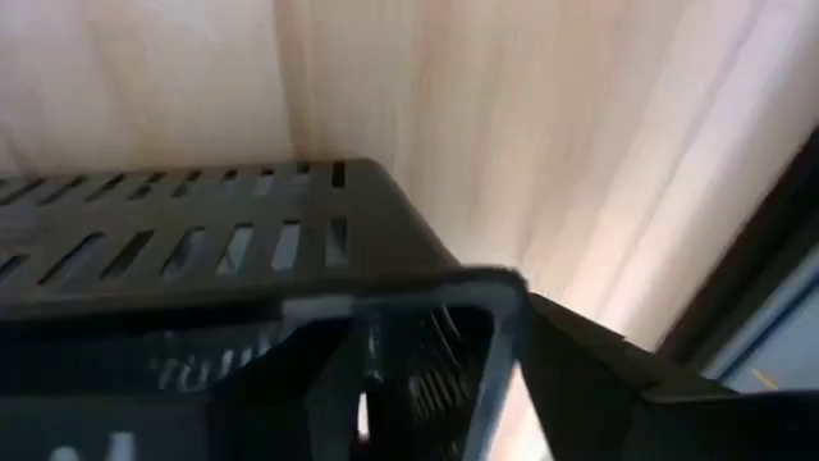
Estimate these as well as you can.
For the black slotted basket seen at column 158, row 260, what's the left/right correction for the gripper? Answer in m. Left by 0.050m.
